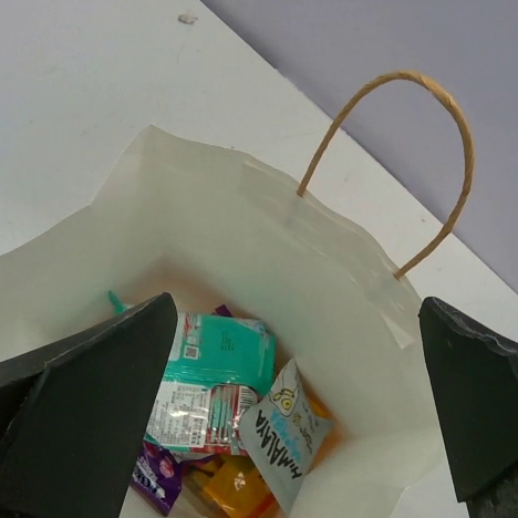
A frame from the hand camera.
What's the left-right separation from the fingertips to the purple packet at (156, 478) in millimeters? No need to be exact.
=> 124 mm to the left
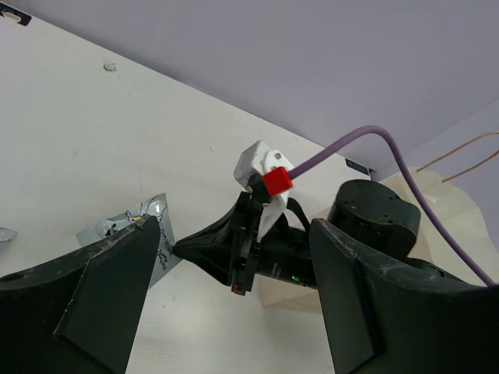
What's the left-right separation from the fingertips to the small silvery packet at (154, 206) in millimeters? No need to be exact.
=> 97 mm to the left
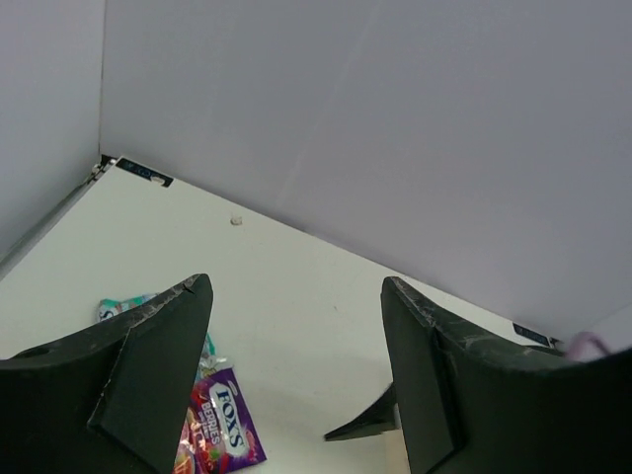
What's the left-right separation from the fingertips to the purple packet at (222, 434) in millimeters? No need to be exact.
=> 106 mm to the left
